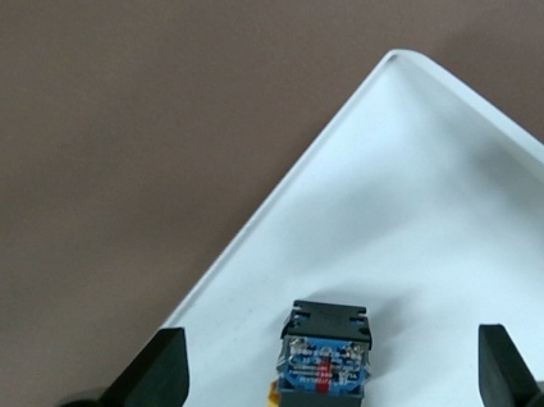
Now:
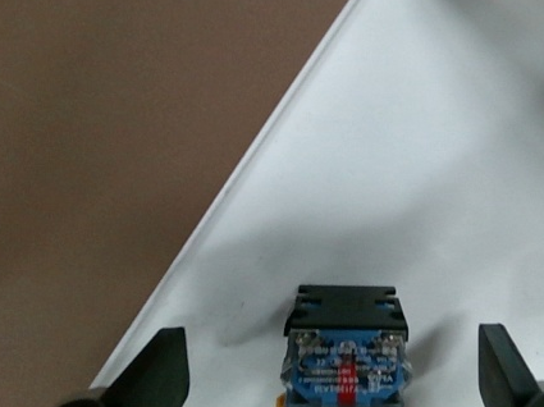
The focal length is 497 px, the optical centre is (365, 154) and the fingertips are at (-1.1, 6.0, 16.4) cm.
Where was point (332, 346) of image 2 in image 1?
[315, 349]
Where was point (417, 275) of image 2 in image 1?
[382, 299]
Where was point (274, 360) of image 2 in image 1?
[272, 354]
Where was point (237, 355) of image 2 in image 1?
[243, 348]
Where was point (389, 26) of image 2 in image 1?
[377, 114]
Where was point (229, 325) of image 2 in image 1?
[239, 325]
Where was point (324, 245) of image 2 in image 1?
[315, 270]
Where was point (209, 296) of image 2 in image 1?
[226, 303]
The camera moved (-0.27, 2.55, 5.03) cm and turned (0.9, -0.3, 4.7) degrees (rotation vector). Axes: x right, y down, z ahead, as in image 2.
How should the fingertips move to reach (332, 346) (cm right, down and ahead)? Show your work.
Same point in image 1: (315, 349)
Lens distortion: small, but the parallax is too slight for a reliable depth
Depth: about 14.0 cm
Right of the camera = (x - centre x) * depth / focal length = (332 - 365) * 14.0 / 497 = -0.9 cm
Down from the camera = (y - centre y) * depth / focal length = (346 - 154) * 14.0 / 497 = 5.4 cm
Offset = (right, down, depth) - fingertips = (-0.9, 5.4, 14.0) - (-1.1, 6.0, 16.4) = (0.2, -0.6, -2.4) cm
Would the fingertips close on that exact spot? yes
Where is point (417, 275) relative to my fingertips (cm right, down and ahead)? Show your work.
Same point in image 1: (382, 299)
Lens distortion: small
Corrected for the turn = (382, 299) rotated by (-0.9, 0.3, -4.7) degrees = (397, 306)
Parallax in y = 306 - 275 = 31 px
Pixels from centre = 306 - 154 = 152 px
Depth = (focal length * move down - pixels from centre * move ahead) / parallax = (497 * 2.55 - 152 * 5.03) / 31 = (1267.35 - 764.56) / 31 = 502.79 / 31 = 16.2 cm
Right of the camera = (x - centre x) * depth / focal length = (417 - 365) * 16.2 / 497 = 1.7 cm
Down from the camera = (y - centre y) * depth / focal length = (275 - 154) * 16.2 / 497 = 3.9 cm
Offset = (right, down, depth) - fingertips = (1.7, 3.9, 16.2) - (-1.1, 6.0, 16.4) = (2.8, -2.1, -0.2) cm
Would the fingertips close on that exact spot? no
